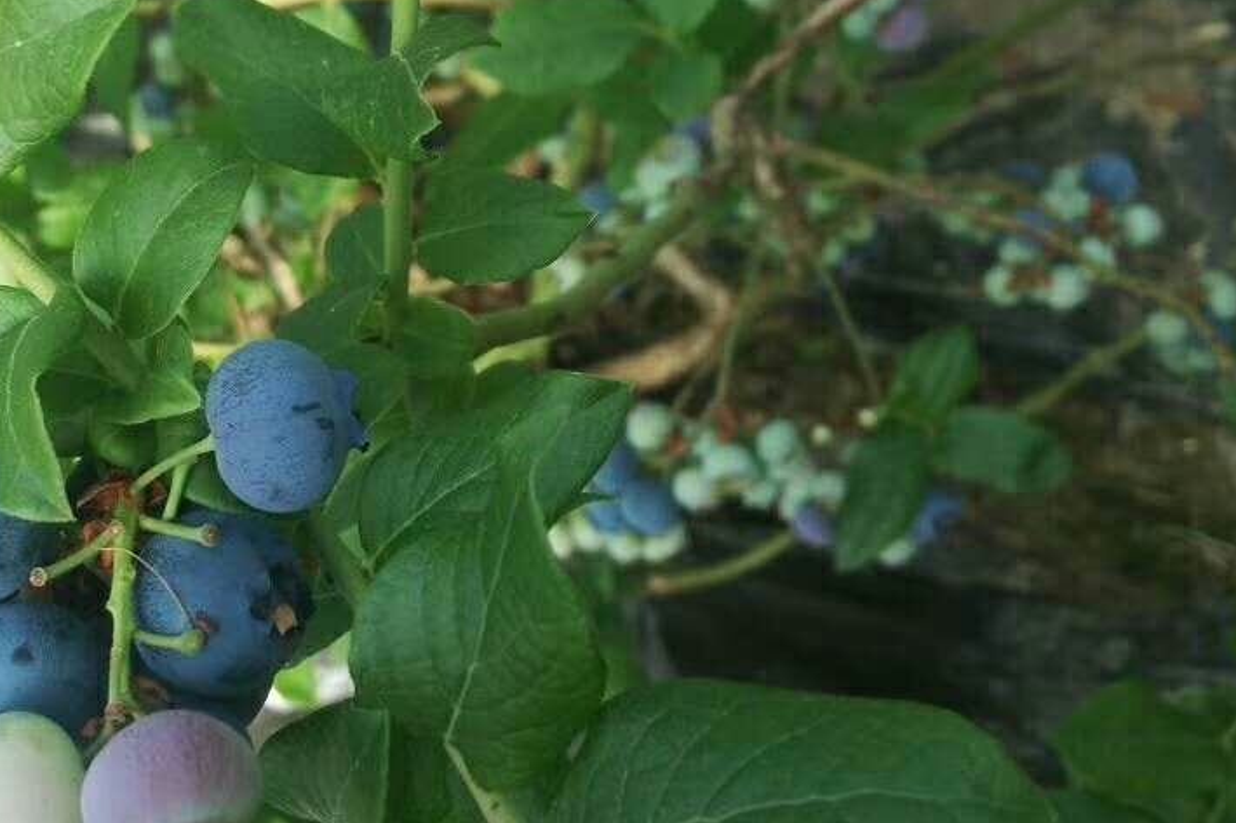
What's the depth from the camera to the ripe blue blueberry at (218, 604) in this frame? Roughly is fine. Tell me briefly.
Close to 21 centimeters.

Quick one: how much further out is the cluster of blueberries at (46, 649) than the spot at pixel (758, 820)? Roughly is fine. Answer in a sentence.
My estimate is 3 centimeters.

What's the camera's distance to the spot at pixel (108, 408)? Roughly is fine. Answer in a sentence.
I'd estimate 22 centimeters.

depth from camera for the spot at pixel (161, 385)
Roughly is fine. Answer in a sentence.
It's about 21 centimeters away.

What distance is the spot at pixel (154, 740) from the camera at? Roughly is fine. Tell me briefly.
Approximately 20 centimeters.

